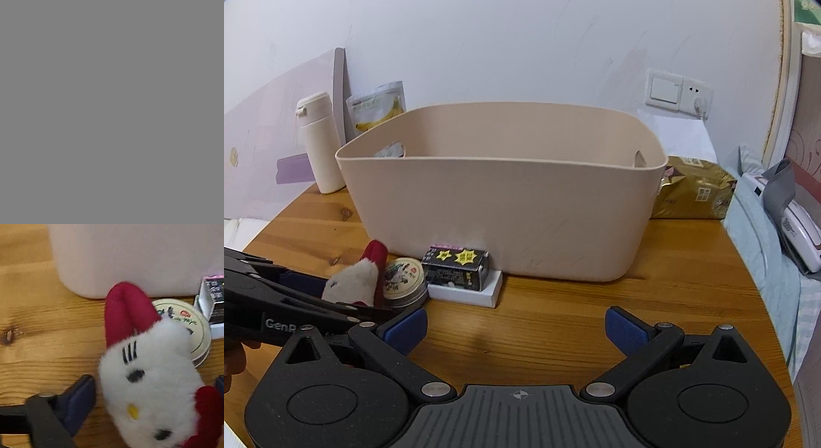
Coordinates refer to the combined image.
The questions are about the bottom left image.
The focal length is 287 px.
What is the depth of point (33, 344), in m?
0.18
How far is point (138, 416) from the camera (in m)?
0.11
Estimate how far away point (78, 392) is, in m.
0.11
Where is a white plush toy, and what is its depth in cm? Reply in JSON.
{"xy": [152, 387], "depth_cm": 11.5}
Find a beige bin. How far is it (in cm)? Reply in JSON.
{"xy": [194, 225], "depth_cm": 15.1}
